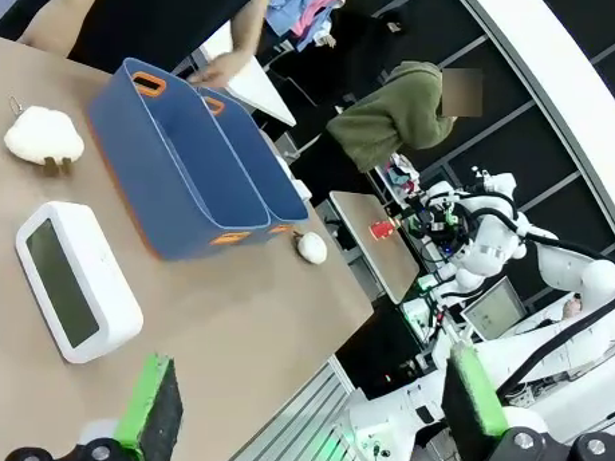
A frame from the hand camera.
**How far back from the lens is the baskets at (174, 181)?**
0.56 meters

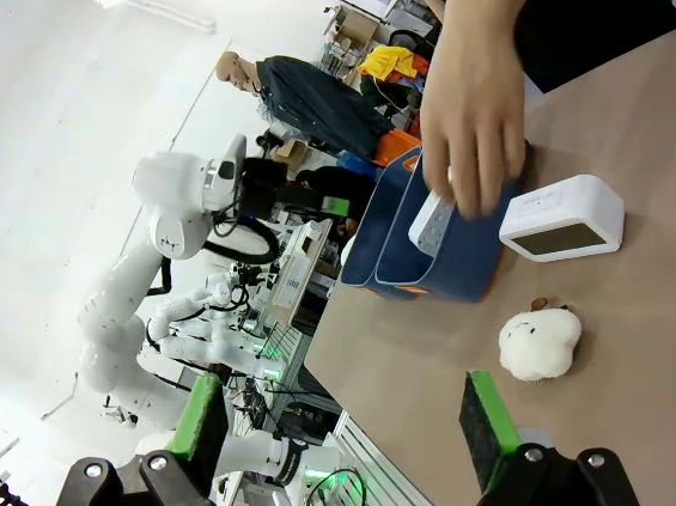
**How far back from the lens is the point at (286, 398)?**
2.26 meters

